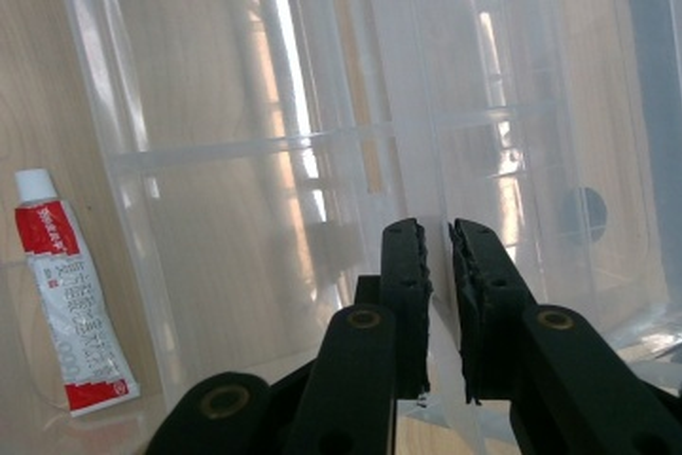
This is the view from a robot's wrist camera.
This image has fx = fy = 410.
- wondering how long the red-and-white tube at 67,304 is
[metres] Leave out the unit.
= 0.137
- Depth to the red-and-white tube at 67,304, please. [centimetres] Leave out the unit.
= 22.1
